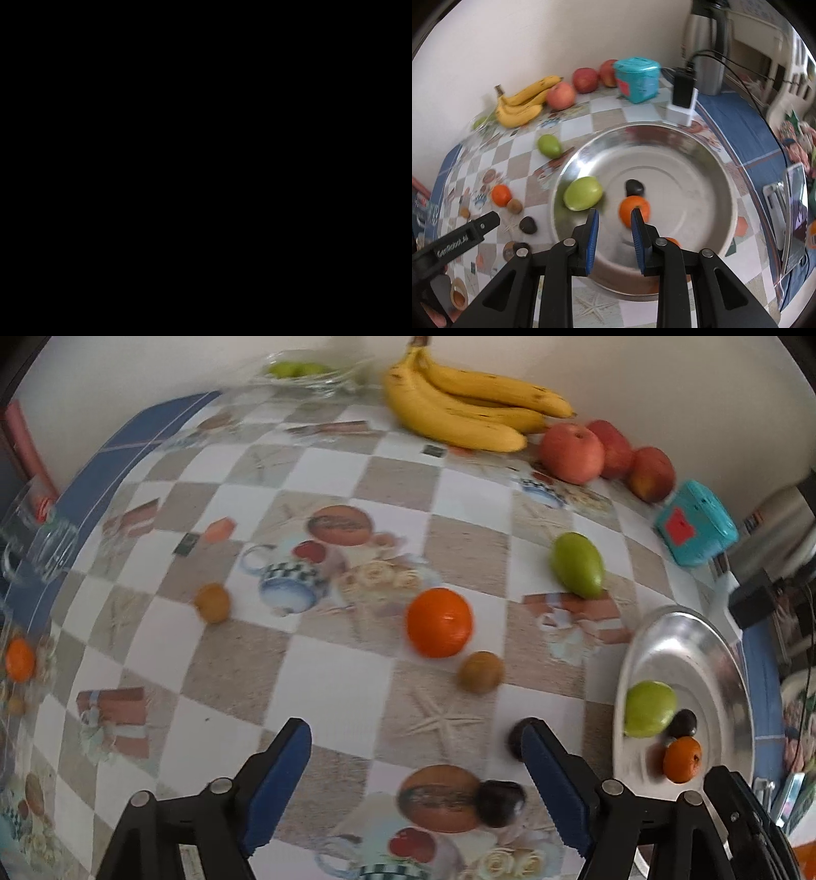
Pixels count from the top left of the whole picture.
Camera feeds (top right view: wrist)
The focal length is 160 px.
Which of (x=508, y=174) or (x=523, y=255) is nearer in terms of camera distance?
(x=523, y=255)

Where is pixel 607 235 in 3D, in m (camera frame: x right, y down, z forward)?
(-0.007, 0.078, 0.185)

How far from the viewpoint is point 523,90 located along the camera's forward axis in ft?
1.104

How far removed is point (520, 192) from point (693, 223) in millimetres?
279

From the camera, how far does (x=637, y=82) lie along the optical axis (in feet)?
0.877

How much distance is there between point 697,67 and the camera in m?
0.277

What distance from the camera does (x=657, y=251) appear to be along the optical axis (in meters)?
0.070

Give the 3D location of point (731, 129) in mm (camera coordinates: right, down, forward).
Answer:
(241, -90, 240)

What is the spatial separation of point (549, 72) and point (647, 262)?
51.6cm

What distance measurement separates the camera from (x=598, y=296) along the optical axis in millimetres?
143

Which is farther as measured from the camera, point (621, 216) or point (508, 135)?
point (508, 135)

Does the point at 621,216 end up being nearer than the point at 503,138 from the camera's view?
Yes

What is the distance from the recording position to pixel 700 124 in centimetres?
25.7

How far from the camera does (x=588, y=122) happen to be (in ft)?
0.986

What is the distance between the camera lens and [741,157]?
0.205m

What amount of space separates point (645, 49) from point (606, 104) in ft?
0.835

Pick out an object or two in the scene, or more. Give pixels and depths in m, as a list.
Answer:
- green mango (583, 192): 0.183 m
- steel bowl (702, 161): 0.195 m
- orange (627, 209): 0.167 m

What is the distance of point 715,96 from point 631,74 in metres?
0.241
